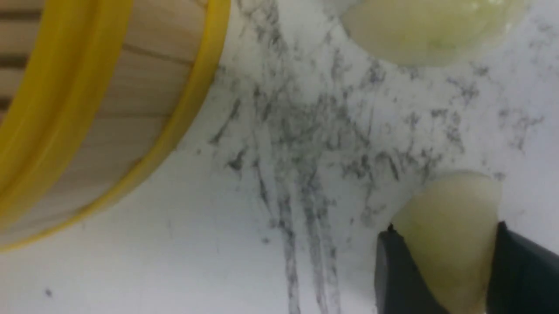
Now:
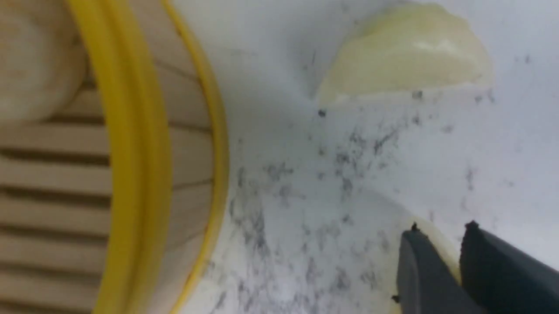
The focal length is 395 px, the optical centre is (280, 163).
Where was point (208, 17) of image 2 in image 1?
out of view
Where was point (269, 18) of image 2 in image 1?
out of view
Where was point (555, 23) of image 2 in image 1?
out of view
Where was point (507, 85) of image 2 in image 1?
out of view
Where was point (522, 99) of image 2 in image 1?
out of view
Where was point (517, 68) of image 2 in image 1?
out of view
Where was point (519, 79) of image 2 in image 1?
out of view
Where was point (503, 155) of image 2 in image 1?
out of view
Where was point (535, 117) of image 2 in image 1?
out of view
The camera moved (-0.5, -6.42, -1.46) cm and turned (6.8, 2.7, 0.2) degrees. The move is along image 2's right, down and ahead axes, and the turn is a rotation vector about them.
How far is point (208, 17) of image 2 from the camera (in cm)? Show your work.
Same point in image 1: out of view, so can't triangulate
Estimated depth ~ 15.4 cm
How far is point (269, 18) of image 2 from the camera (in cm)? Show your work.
Same point in image 1: out of view, so can't triangulate
Estimated depth ~ 15.0 cm
